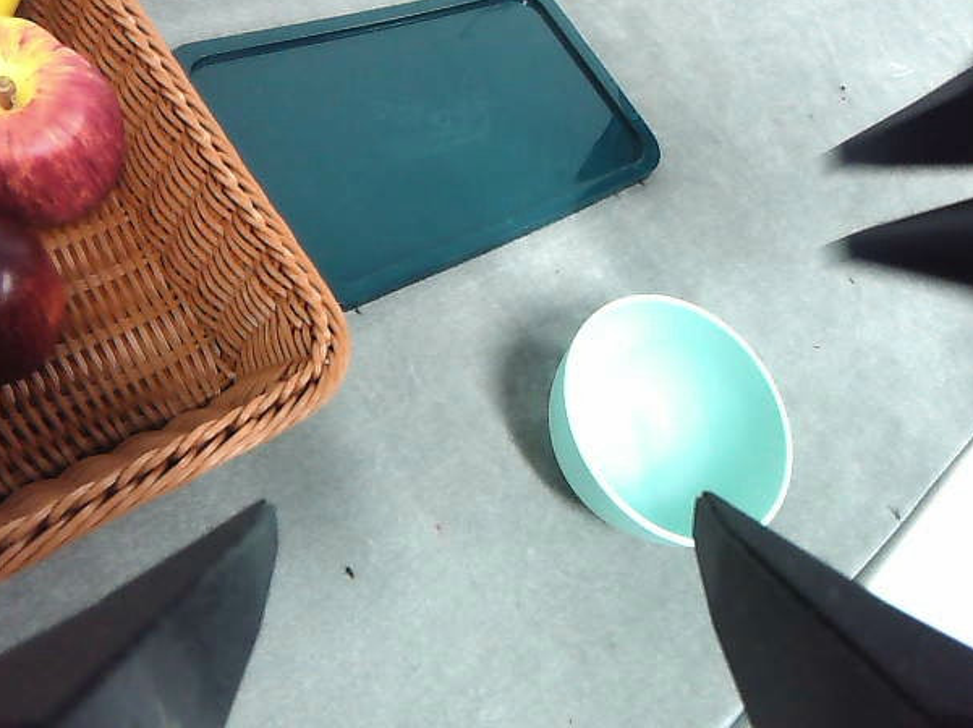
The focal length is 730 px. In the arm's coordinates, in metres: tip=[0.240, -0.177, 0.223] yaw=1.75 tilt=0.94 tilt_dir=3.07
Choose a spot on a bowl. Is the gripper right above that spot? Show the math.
Bowl: at (671, 413)
Where the gripper would land: (327, 671)
Error right in the image ≈ 0.173 m
Error up in the image ≈ 0.136 m
Image right, in the arm's axes = (cos(yaw), sin(yaw)) = (cos(1.75), sin(1.75)) = (-0.178, 0.984)
Image up, in the arm's axes = (-sin(yaw), cos(yaw)) = (-0.984, -0.178)
Move = error right * image right + error up * image up = 0.173 * (-0.178, 0.984) + 0.136 * (-0.984, -0.178) = (-0.165, 0.146) m
New position = tip + move = (0.240, -0.177) + (-0.165, 0.146) = (0.075, -0.031) m
Distance to move = sqrt((-0.165)^2 + 0.146^2) = 0.220 m
Lined up (within 0.02 m)? 0.220 >= 0.02, so no
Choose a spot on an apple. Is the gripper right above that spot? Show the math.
Apple: at (31, 122)
Where the gripper would land: (327, 671)
Error right in the image ≈ -0.133 m
Error up in the image ≈ 0.160 m
Image right, in the arm's axes = (cos(yaw), sin(yaw)) = (cos(1.75), sin(1.75)) = (-0.178, 0.984)
Image up, in the arm's axes = (-sin(yaw), cos(yaw)) = (-0.984, -0.178)
Move = error right * image right + error up * image up = -0.133 * (-0.178, 0.984) + 0.160 * (-0.984, -0.178) = (-0.134, -0.159) m
New position = tip + move = (0.240, -0.177) + (-0.134, -0.159) = (0.106, -0.336) m
Distance to move = sqrt((-0.134)^2 + (-0.159)^2) = 0.208 m
Lined up (within 0.02 m)? 0.208 >= 0.02, so no
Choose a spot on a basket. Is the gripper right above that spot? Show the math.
Basket: at (203, 275)
Where the gripper would land: (327, 671)
Error right in the image ≈ -0.073 m
Error up in the image ≈ 0.145 m
Image right, in the arm's axes = (cos(yaw), sin(yaw)) = (cos(1.75), sin(1.75)) = (-0.178, 0.984)
Image up, in the arm's axes = (-sin(yaw), cos(yaw)) = (-0.984, -0.178)
Move = error right * image right + error up * image up = -0.073 * (-0.178, 0.984) + 0.145 * (-0.984, -0.178) = (-0.130, -0.098) m
New position = tip + move = (0.240, -0.177) + (-0.130, -0.098) = (0.110, -0.275) m
Distance to move = sqrt((-0.130)^2 + (-0.098)^2) = 0.163 m
Lined up (within 0.02 m)? 0.163 >= 0.02, so no
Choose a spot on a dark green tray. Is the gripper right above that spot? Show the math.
Dark green tray: at (429, 114)
Where the gripper would land: (327, 671)
Error right in the image ≈ 0.024 m
Error up in the image ≈ 0.293 m
Image right, in the arm's axes = (cos(yaw), sin(yaw)) = (cos(1.75), sin(1.75)) = (-0.178, 0.984)
Image up, in the arm's axes = (-sin(yaw), cos(yaw)) = (-0.984, -0.178)
Move = error right * image right + error up * image up = 0.024 * (-0.178, 0.984) + 0.293 * (-0.984, -0.178) = (-0.293, -0.029) m
New position = tip + move = (0.240, -0.177) + (-0.293, -0.029) = (-0.053, -0.206) m
Distance to move = sqrt((-0.293)^2 + (-0.029)^2) = 0.294 m
Lined up (within 0.02 m)? 0.294 >= 0.02, so no
